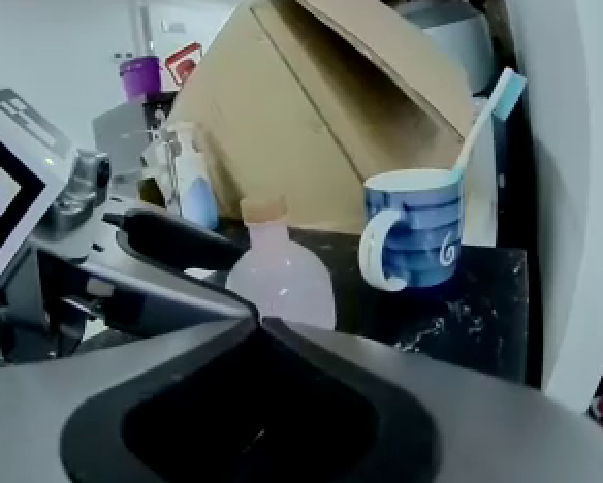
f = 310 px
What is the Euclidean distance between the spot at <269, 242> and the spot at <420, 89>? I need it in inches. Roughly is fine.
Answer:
Roughly 8 inches.
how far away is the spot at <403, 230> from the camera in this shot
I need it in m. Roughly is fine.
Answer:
Roughly 0.22 meters.
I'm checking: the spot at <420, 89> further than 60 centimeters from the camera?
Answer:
No.
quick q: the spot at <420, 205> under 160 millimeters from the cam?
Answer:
No.
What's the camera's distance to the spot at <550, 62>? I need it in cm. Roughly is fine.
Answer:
Roughly 56 centimeters.
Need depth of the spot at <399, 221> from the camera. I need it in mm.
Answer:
Roughly 217 millimeters.
